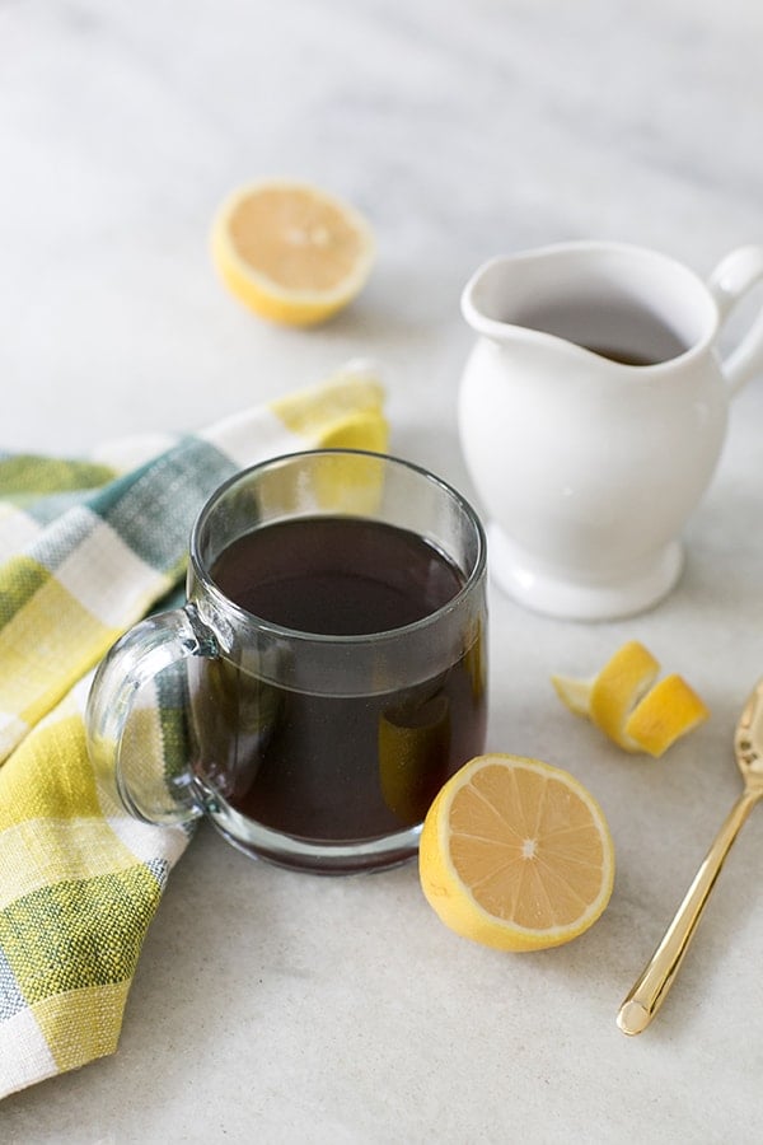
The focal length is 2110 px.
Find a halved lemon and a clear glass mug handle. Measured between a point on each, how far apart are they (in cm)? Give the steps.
Halved lemon: pixel (515, 855), depth ≈ 57.5 cm
Clear glass mug handle: pixel (118, 709), depth ≈ 57.6 cm
Offset across the image ≈ 11.5 cm
Depth offset = 57.6 - 57.5 = 0.1 cm
Distance = √(offset across the image² + depth offset²) = √(11.5² + 0.1²) = 11.5 cm
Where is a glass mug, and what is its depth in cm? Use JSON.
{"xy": [312, 663], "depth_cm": 56.0}
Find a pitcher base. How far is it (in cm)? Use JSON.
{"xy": [579, 592], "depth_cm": 70.4}
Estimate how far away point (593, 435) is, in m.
0.655
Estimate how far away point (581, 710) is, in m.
0.661
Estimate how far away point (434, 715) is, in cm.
58.1
